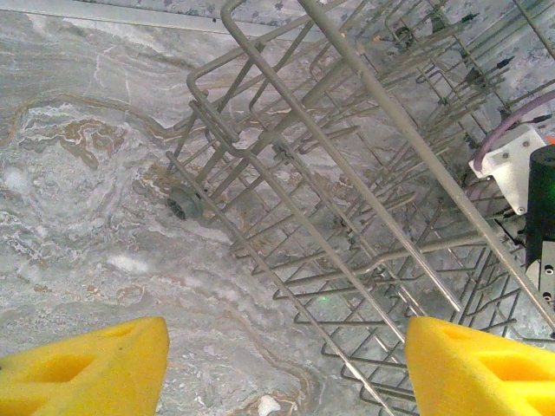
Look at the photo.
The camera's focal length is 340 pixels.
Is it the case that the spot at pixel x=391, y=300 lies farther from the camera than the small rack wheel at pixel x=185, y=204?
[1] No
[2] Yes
2
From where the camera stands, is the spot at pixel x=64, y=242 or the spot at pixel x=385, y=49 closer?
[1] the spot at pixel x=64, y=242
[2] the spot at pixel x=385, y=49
1
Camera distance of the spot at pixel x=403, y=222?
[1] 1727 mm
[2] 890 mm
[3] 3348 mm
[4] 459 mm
4
